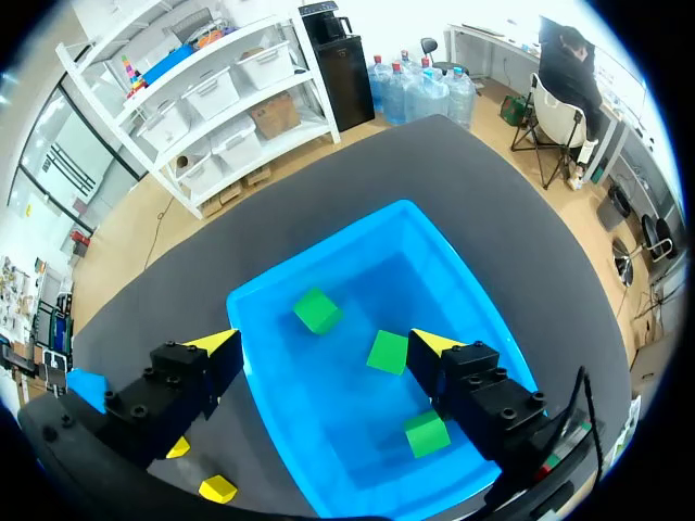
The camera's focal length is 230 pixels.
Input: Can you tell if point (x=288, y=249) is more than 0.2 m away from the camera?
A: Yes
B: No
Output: A
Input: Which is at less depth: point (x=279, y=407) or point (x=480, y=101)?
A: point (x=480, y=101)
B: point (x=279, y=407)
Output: B
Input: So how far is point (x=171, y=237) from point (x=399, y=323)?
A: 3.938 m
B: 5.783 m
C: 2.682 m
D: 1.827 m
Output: D
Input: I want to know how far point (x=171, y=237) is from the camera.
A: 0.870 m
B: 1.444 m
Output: B
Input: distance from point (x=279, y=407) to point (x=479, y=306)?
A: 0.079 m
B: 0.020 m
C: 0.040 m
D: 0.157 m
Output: D
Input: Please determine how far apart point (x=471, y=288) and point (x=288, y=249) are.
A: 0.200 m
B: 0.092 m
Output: A
